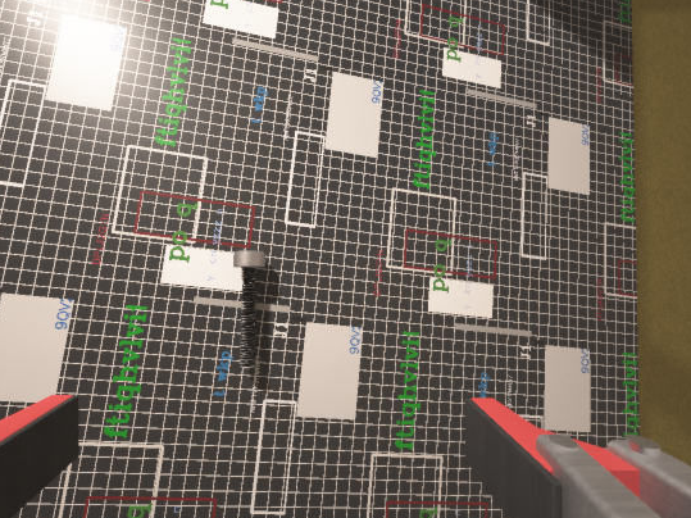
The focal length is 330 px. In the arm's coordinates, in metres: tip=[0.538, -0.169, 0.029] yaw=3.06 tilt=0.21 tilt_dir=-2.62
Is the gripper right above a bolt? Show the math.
Bolt: pixel (248, 323)
Spot straight below the gripper: (259, 346)
Error right in the image ≈ -0.008 m
Error up in the image ≈ 0.015 m
Image right, in the arm's axes = (cos(yaw), sin(yaw)) = (cos(3.06), sin(3.06)) = (-0.997, 0.082)
Image up, in the arm's axes = (-sin(yaw), cos(yaw)) = (-0.082, -0.997)
Move = error right * image right + error up * image up = -0.008 * (-0.997, 0.082) + 0.015 * (-0.082, -0.997) = (0.007, -0.016) m
Goal = tip + move = (0.538, -0.169) + (0.007, -0.016) = (0.545, -0.185) m
Distance to move = sqrt(0.007^2 + (-0.016)^2) = 0.017 m
Lined up (within 0.02 m)? 0.017 < 0.02, so yes
